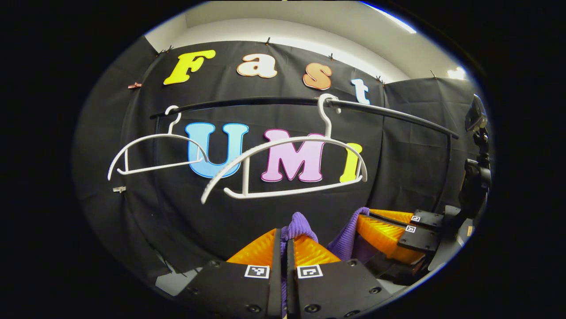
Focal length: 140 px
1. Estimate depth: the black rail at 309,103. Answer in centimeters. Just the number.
22.9
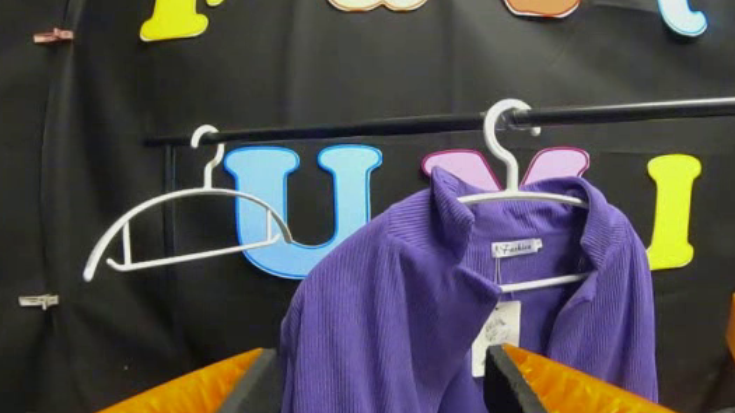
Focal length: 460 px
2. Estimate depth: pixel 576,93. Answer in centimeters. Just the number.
86.9
